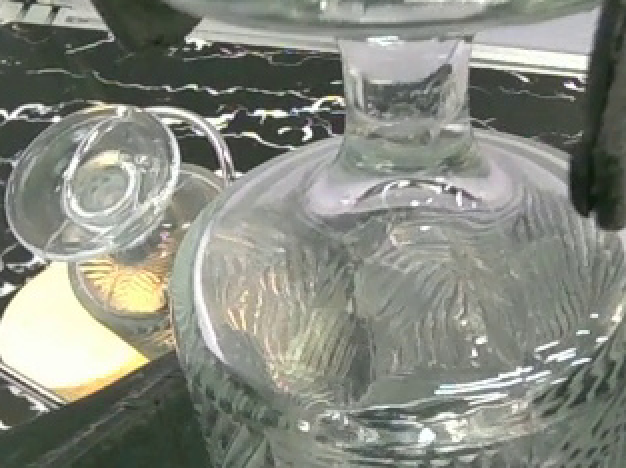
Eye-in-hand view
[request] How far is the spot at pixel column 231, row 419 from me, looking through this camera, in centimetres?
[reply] 10.1 cm
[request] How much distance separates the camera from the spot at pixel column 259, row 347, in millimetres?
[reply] 97 mm
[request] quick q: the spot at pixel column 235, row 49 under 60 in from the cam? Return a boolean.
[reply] true
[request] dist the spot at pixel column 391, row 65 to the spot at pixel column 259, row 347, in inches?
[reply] 1.5 in
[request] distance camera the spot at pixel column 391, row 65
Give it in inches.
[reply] 3.5 in
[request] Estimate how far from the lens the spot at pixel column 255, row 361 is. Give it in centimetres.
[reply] 9.6 cm
